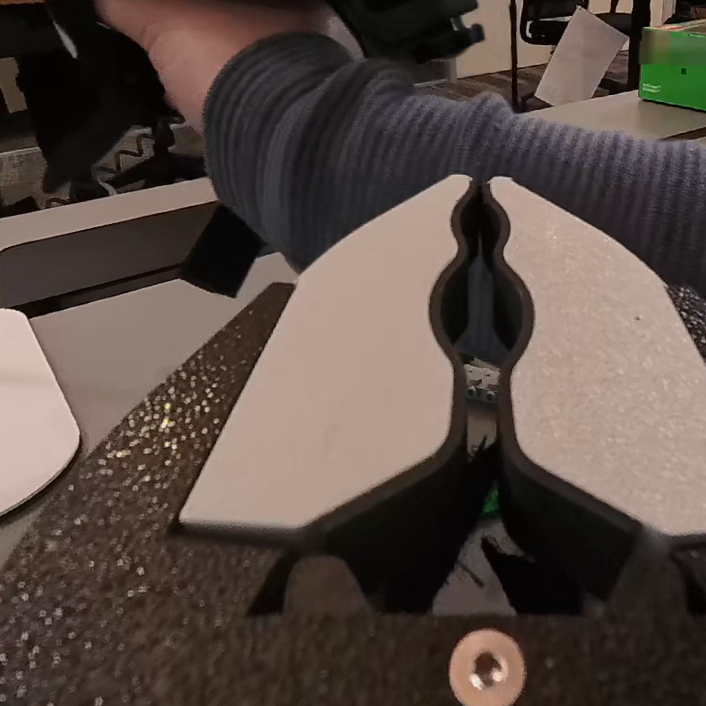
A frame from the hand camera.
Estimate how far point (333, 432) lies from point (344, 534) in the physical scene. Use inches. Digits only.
0.5
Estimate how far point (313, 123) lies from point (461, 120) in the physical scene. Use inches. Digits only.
1.6
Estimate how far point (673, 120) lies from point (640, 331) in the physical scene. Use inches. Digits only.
22.7
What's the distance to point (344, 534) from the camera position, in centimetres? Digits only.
7.0
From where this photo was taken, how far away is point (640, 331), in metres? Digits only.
0.083
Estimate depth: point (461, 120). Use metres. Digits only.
0.159
